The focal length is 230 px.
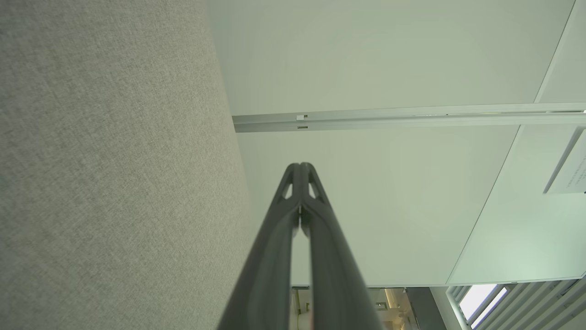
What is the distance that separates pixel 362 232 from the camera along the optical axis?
93.4 cm

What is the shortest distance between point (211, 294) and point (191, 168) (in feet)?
0.55

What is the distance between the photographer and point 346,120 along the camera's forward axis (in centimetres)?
67.1

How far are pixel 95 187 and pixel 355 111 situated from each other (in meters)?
0.62

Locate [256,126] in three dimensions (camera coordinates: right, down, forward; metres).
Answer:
(-0.117, -0.103, 0.719)

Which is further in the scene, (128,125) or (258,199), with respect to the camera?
(258,199)

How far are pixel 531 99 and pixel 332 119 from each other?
21.54 inches

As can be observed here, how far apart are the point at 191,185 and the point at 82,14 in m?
0.17

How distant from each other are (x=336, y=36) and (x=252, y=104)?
0.30 metres

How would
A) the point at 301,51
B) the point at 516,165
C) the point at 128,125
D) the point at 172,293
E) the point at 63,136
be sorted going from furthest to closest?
the point at 516,165, the point at 301,51, the point at 172,293, the point at 128,125, the point at 63,136

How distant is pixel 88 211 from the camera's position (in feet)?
0.43

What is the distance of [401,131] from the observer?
0.67 metres

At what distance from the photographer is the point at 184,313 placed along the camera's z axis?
226mm

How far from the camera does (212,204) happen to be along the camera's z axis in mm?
296

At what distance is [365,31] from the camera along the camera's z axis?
1.730 ft

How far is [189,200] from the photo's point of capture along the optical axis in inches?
9.55

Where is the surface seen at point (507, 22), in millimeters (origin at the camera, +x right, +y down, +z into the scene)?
(506, -321, 492)

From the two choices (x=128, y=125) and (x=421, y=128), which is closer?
(x=128, y=125)

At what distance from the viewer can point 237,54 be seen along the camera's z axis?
61.5 cm

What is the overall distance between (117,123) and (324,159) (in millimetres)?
646

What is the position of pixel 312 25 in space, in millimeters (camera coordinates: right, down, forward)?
(50, -322, 533)

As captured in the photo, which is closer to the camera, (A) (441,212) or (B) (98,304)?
(B) (98,304)

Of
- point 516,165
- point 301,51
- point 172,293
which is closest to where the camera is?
point 172,293
